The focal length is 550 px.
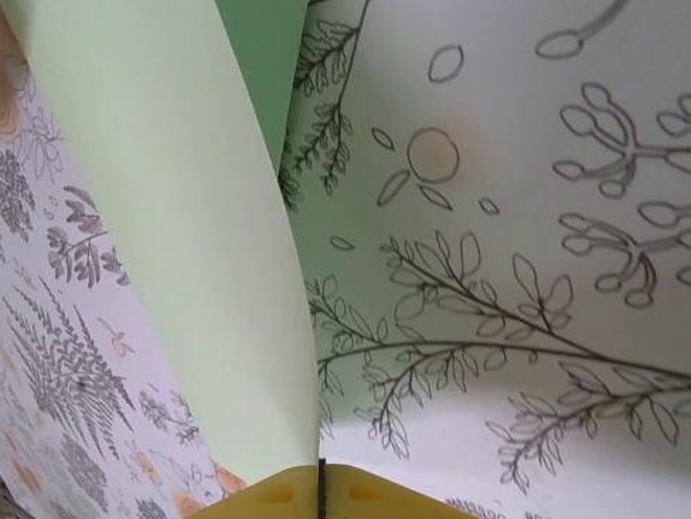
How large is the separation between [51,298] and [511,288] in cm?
21.0

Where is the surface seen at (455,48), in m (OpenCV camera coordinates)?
(0.015, -0.029, 0.079)

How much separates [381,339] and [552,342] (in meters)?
0.035

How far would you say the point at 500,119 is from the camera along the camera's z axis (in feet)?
0.260

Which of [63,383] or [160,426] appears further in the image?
[63,383]

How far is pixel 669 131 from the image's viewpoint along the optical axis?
6.7cm

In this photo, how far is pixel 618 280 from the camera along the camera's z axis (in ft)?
0.255

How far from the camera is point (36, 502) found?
0.500 metres

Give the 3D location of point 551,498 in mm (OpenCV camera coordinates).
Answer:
(37, 43, 100)

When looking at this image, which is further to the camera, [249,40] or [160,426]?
[160,426]

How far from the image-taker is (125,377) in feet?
0.698

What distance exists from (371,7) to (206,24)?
0.082 ft

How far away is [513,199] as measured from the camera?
0.083 metres

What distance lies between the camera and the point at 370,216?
0.332 feet

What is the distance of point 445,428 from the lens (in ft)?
0.363

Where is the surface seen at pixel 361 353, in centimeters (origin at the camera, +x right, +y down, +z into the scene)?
(0.3, 2.0, 11.8)

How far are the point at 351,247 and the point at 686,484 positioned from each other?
0.066 m

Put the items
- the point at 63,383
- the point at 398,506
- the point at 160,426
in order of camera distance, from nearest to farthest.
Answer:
1. the point at 398,506
2. the point at 160,426
3. the point at 63,383

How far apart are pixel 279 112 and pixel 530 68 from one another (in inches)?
1.62

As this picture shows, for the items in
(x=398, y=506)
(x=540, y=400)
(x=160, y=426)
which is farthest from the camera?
(x=160, y=426)

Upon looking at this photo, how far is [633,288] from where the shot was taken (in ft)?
0.252

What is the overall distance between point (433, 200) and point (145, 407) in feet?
0.548

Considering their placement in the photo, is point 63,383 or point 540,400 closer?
point 540,400
